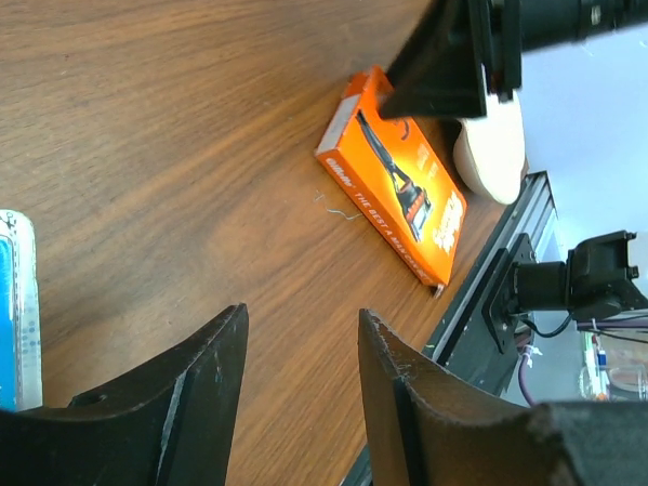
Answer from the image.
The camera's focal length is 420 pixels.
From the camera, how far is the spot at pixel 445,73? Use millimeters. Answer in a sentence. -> The spot at pixel 445,73 sits about 287 millimetres away.
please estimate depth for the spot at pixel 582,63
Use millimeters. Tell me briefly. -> Close to 641 millimetres.
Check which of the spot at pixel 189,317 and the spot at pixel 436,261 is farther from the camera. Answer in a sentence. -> The spot at pixel 436,261 lies farther out.
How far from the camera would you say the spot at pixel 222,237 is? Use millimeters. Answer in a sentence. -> The depth is 240 millimetres.
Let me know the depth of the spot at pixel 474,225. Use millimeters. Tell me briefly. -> 511 millimetres from the camera.
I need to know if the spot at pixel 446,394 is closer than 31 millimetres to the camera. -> nope
